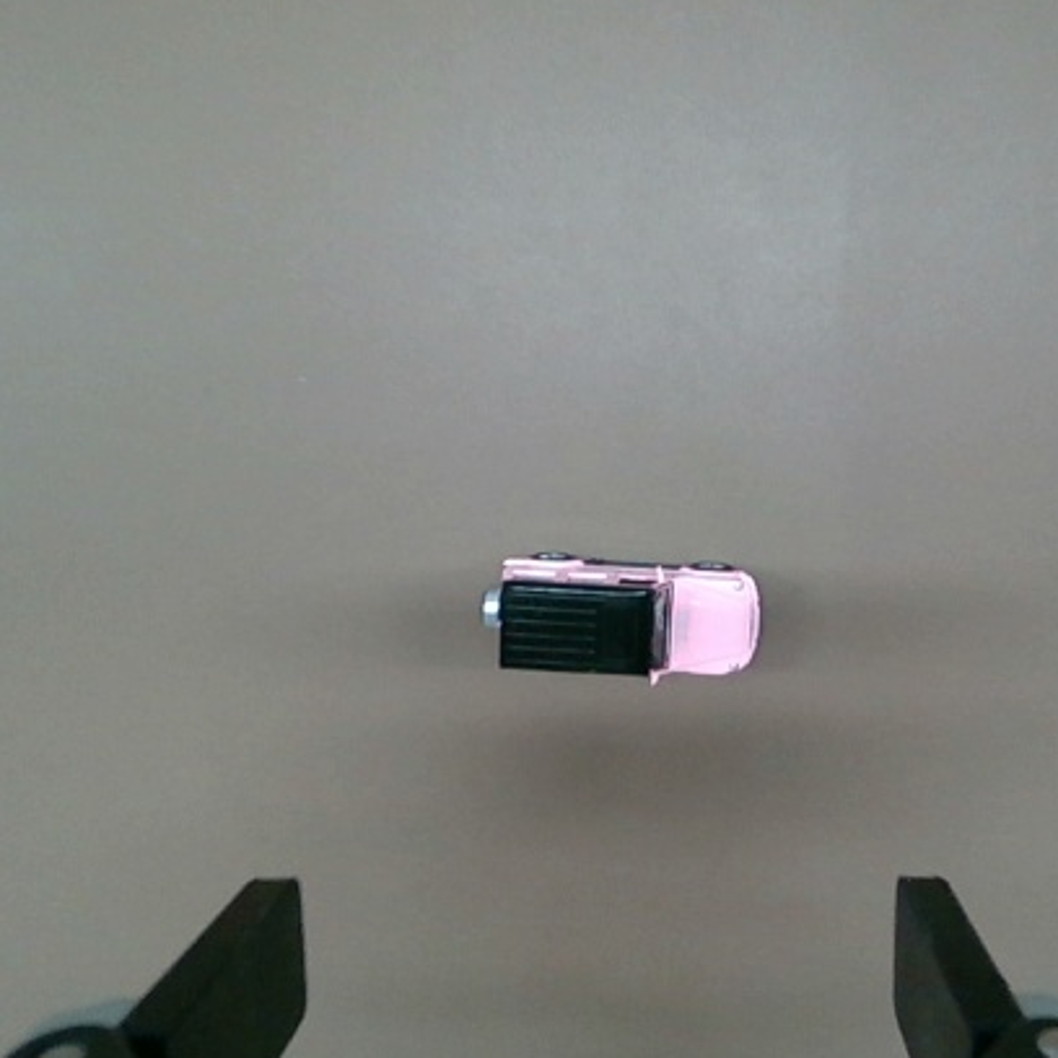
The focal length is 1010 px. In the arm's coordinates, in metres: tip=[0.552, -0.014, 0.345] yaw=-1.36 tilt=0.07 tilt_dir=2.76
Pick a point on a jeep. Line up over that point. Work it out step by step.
Jeep: at (621, 626)
Where the gripper would land: (674, 542)
Gap right in the image ≈ -0.024 m
Gap up in the image ≈ -0.032 m
Image right, in the arm's axes = (cos(yaw), sin(yaw)) = (cos(-1.36), sin(-1.36)) = (0.209, -0.978)
Image up, in the arm's axes = (-sin(yaw), cos(yaw)) = (0.978, 0.209)
Move = gap right * image right + gap up * image up = -0.024 * (0.209, -0.978) + (-0.032) * (0.978, 0.209) = (-0.036, 0.017) m
New position = tip + move = (0.552, -0.014) + (-0.036, 0.017) = (0.516, 0.003) m
Length of the move = sqrt((-0.036)^2 + 0.017^2) = 0.040 m
Lined up already (within 0.02 m)? 0.040 >= 0.02, so no
